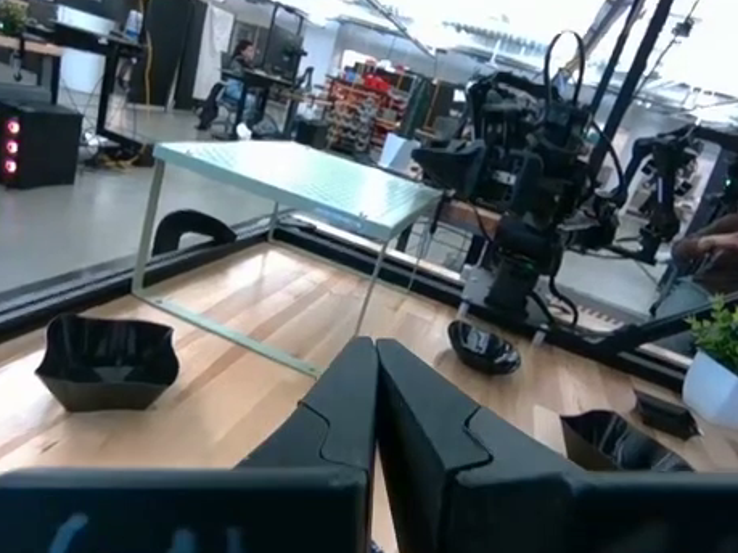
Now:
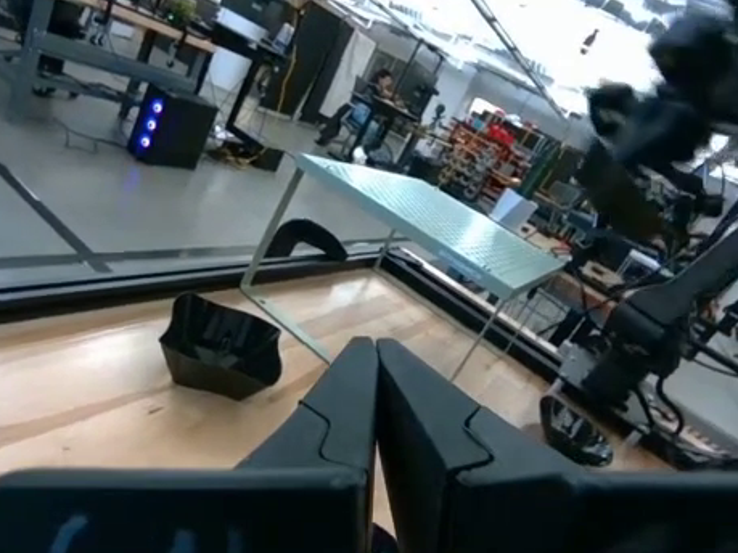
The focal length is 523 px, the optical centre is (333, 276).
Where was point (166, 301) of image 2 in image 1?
[42, 330]
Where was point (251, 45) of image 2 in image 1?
[101, 40]
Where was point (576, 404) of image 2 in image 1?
[483, 321]
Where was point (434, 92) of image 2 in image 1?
[303, 53]
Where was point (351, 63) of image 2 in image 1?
[212, 40]
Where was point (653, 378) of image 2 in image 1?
[545, 279]
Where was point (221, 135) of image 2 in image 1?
[93, 142]
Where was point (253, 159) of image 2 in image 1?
[134, 160]
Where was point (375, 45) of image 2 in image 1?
[233, 17]
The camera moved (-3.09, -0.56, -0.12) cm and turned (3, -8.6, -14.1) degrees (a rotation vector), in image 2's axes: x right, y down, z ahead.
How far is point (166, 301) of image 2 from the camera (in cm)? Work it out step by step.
In image 1: (42, 330)
Lens distortion: small
Without the rotation = (42, 330) rotated by (-3, 8.6, 14.1) degrees = (129, 294)
Parallax in x = 129 - 166 = -37 px
Pixels from centre = 129 - 333 = -204 px
Depth = (focal length × move right - pixels from centre × move ahead) / parallax = (523 × (-3.09) - (-204) × (-0.12)) / (-37) = (-1616.07 - 24.48) / (-37) = -1640.55 / (-37) = 44.3 cm
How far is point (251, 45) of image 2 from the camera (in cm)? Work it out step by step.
In image 1: (101, 40)
Lens distortion: small
Without the rotation = (101, 40) rotated by (-3, 8.6, 14.1) degrees = (249, 45)
Parallax in x = 249 - 251 = -2 px, too small to triangulate
Depth ≈ 398.8 cm
